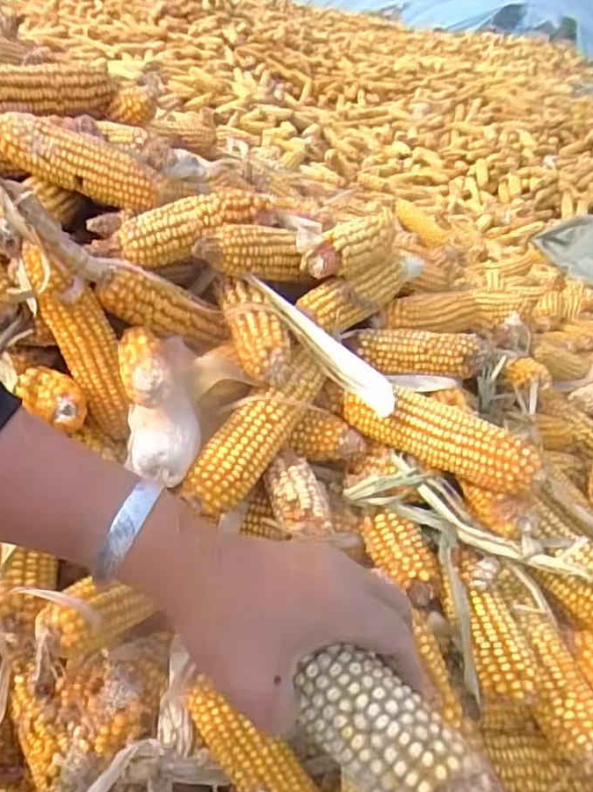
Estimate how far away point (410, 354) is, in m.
0.550
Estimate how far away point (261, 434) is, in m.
0.453
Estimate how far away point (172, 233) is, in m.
0.492
